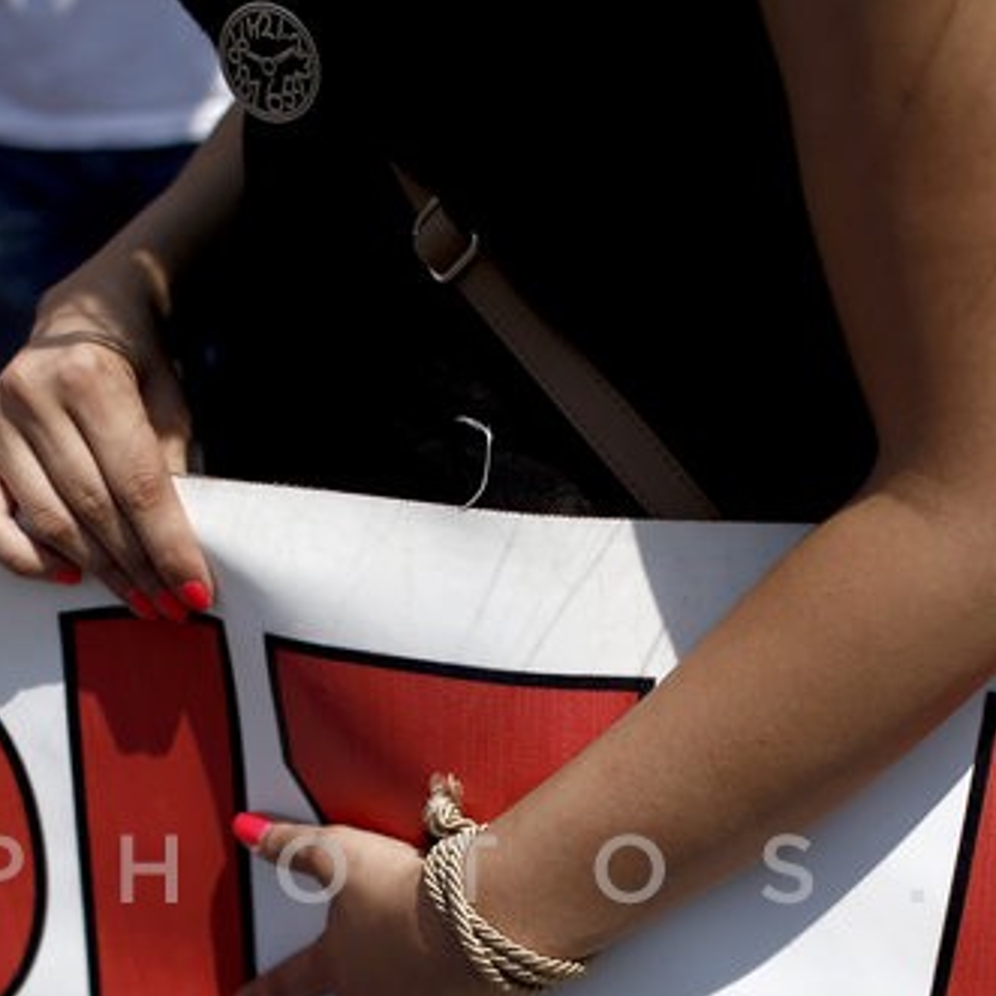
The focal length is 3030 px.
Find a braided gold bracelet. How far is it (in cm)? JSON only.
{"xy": [461, 910], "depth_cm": 85.1}
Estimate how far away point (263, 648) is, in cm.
91.6
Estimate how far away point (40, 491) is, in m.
0.91
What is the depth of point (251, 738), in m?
0.93
